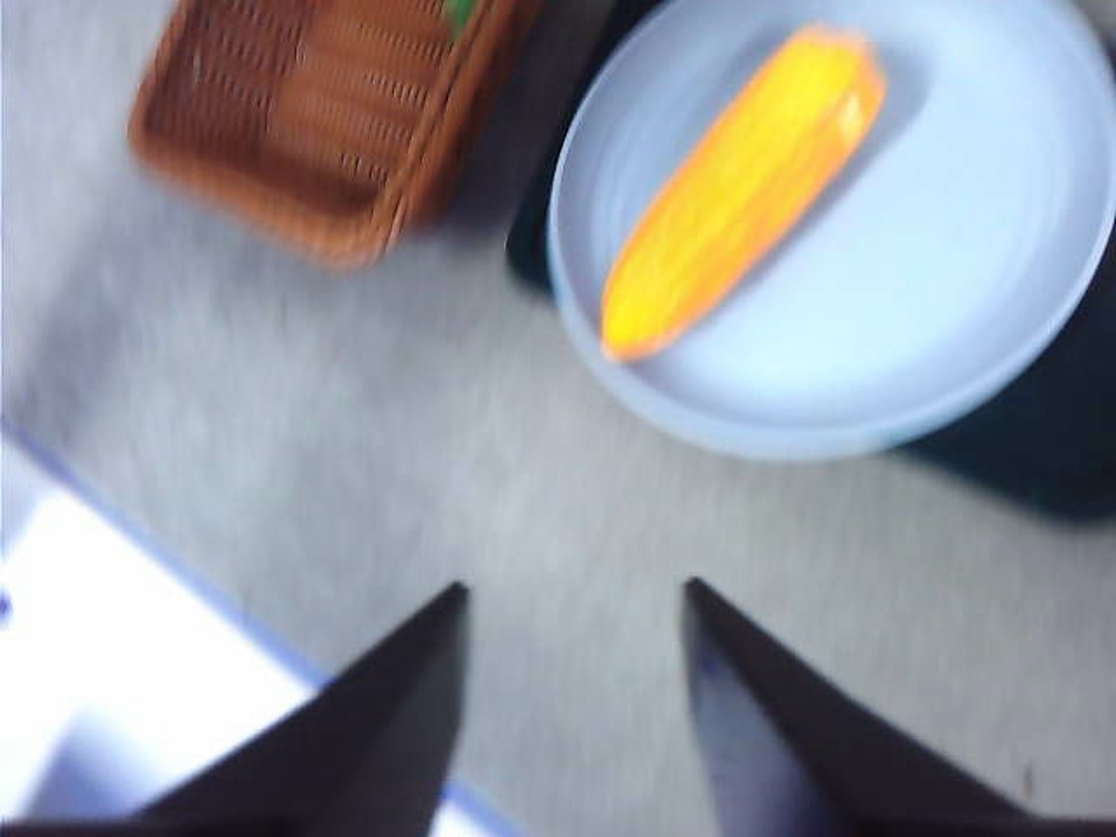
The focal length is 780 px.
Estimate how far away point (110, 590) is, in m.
0.443
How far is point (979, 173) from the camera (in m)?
0.284
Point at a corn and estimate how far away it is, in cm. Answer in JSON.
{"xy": [741, 183], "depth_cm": 27.5}
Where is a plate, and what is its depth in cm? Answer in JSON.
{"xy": [977, 262], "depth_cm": 28.0}
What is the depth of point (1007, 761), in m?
0.263
